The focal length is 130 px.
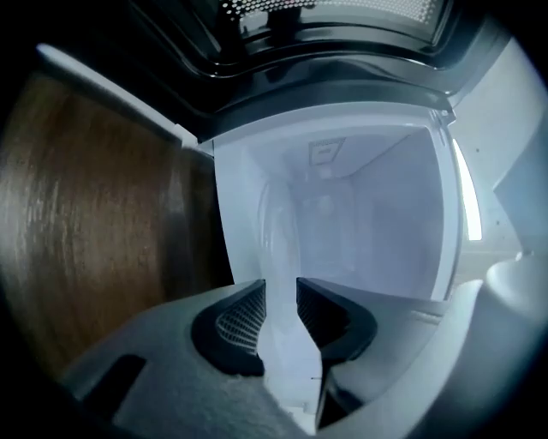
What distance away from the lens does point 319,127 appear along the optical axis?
0.090m

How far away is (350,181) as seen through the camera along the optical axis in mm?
326

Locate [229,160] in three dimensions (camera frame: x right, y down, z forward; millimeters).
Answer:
(-43, -51, 107)

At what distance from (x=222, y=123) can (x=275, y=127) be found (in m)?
0.041

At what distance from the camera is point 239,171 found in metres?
0.108

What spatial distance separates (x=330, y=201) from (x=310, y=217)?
0.072 meters

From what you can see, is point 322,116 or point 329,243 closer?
point 322,116

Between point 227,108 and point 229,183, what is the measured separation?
0.197 feet

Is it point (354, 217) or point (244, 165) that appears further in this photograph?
point (354, 217)

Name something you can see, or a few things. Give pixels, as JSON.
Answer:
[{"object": "pale glass plate", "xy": [276, 227]}]

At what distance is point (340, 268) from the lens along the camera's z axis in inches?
13.85

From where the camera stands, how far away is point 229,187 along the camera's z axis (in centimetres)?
11.0

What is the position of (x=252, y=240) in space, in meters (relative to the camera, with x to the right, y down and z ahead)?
(-0.023, 0.021, 0.114)

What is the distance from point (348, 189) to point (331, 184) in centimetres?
4.8

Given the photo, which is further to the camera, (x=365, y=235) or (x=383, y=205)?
(x=365, y=235)

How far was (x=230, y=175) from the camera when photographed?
0.109m

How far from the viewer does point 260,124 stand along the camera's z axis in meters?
0.091

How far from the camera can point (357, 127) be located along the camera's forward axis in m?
0.087
